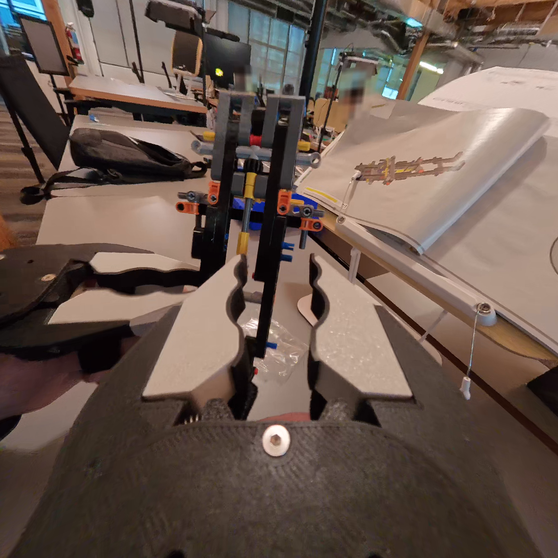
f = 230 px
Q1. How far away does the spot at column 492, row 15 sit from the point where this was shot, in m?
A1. 4.798 m.

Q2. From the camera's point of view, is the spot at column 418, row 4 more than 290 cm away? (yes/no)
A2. Yes.

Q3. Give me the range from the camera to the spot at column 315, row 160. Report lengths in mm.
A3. 150 mm.

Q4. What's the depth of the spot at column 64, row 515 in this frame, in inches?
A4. 1.7 in.

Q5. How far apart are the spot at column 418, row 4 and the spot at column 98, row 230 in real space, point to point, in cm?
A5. 749.4 cm.

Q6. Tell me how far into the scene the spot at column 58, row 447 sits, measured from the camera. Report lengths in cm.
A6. 23.0 cm.

